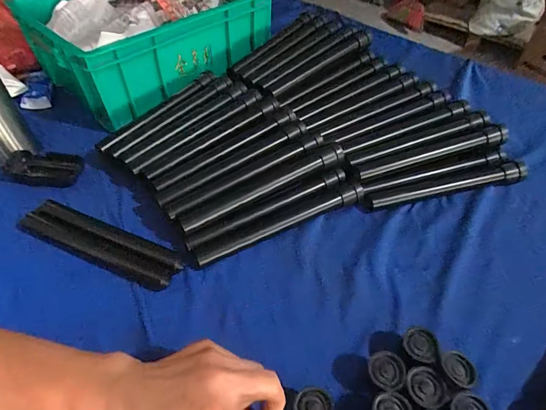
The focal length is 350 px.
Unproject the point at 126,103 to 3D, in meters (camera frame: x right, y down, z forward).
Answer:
(-0.249, -0.174, 0.598)

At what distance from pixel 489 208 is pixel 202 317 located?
424 millimetres

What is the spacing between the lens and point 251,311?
40.8cm

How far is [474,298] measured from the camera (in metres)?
0.41

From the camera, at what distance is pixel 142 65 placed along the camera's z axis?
57.1cm

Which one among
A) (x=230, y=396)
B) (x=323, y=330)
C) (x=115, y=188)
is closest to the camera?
(x=230, y=396)

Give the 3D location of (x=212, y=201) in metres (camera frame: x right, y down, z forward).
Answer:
(-0.079, -0.005, 0.458)

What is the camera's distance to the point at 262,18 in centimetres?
71.4

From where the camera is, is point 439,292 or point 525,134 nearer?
point 439,292

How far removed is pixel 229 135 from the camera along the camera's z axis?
0.54m

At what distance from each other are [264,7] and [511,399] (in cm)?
72.2

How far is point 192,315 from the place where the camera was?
0.40 metres

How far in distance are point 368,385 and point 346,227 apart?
0.20 metres

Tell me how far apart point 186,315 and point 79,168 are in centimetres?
30.0

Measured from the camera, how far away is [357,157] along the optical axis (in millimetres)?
518

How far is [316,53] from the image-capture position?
2.140 feet

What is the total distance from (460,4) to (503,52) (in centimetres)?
58.6

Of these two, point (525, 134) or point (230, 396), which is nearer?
point (230, 396)

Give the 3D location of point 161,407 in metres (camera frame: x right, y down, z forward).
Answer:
(-0.082, 0.150, 0.258)

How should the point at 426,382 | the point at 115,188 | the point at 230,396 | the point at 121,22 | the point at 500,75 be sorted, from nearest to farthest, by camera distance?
the point at 230,396
the point at 426,382
the point at 115,188
the point at 121,22
the point at 500,75

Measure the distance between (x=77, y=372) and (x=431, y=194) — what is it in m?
0.47

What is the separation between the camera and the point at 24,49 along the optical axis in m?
0.73

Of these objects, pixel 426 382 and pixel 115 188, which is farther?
pixel 115 188
